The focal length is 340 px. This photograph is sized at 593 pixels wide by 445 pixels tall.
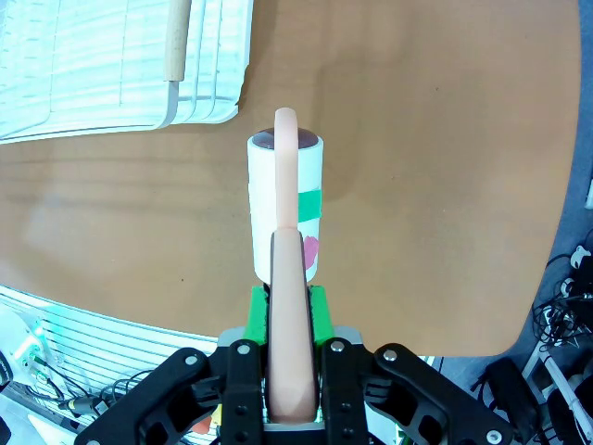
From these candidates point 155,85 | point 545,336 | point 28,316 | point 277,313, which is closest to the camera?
point 277,313

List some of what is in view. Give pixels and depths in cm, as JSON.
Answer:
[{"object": "rack", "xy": [111, 66], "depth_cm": 31.3}, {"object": "table", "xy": [445, 168], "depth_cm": 32.5}, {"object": "lint roller", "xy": [285, 209], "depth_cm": 17.0}]

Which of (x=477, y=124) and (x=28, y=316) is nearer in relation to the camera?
(x=477, y=124)

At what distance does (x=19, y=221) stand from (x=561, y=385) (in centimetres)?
201.1

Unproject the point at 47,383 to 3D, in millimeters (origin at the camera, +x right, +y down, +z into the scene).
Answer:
(-610, 379, 594)

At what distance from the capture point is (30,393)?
702 millimetres

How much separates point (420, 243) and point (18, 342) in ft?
2.789

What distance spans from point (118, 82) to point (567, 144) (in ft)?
1.735

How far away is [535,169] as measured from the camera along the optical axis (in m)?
0.312

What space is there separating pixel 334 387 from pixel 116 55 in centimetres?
39.3

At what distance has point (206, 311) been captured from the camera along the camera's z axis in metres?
0.413

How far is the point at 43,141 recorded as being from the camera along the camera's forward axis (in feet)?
1.156

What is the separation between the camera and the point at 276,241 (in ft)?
0.540

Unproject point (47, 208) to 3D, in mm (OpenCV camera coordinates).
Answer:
(-356, -29, 386)

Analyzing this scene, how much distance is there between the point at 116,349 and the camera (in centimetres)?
57.6

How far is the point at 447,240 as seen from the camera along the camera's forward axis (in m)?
0.352

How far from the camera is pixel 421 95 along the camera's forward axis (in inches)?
11.89

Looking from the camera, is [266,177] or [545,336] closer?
[266,177]
